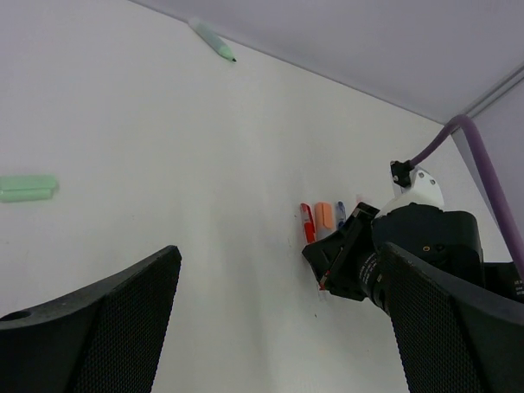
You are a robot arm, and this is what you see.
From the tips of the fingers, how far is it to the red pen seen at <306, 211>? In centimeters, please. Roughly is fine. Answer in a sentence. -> The straight-line distance between the gripper tips and the red pen seen at <306, 211> is 33 centimetres.
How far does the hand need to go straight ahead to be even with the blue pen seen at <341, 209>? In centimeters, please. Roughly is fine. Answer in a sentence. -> Ignoring sideways offset, the blue pen seen at <341, 209> is ahead of the fingertips along the approach axis by 25 centimetres.
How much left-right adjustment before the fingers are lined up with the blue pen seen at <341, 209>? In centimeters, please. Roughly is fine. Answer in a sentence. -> Measured left/right from the fingertips, the blue pen seen at <341, 209> sits 9 centimetres right.
